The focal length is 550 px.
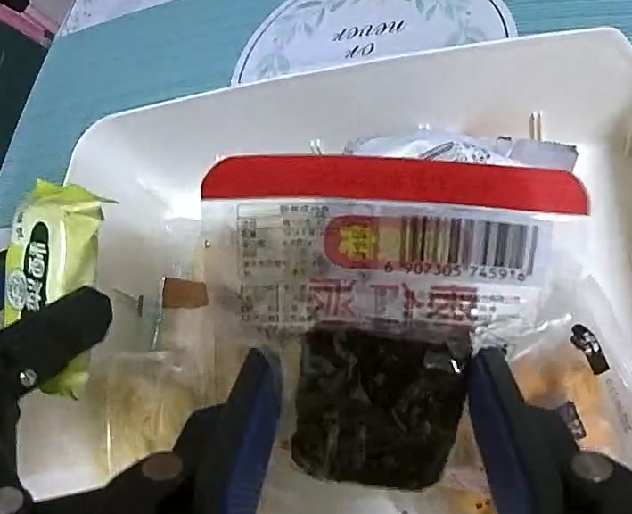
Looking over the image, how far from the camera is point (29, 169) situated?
1.452 ft

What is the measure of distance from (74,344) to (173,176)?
0.202 metres

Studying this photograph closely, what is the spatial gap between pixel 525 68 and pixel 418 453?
0.185 metres

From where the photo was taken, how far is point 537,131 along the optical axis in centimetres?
26.2

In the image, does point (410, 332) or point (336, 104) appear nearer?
point (410, 332)

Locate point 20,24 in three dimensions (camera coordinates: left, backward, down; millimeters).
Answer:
(464, -693, -342)

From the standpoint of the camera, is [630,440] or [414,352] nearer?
[414,352]

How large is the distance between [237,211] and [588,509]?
94 millimetres

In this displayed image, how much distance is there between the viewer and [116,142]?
0.299m

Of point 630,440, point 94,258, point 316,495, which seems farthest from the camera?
point 316,495

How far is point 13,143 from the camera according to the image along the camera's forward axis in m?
0.470

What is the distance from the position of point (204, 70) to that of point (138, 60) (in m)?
0.085

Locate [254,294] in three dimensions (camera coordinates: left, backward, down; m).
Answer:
(0.015, -0.128, 0.009)

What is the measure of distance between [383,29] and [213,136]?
15.3 cm

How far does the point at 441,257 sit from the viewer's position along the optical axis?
0.391ft

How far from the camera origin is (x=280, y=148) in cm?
30.1

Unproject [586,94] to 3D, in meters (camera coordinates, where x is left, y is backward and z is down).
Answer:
(-0.131, -0.235, -0.079)

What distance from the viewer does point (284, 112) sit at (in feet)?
0.898

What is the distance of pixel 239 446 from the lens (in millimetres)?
88

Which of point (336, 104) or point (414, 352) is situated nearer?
point (414, 352)

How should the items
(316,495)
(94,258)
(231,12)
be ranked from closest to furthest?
(94,258)
(316,495)
(231,12)

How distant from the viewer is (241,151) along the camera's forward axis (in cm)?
30.4
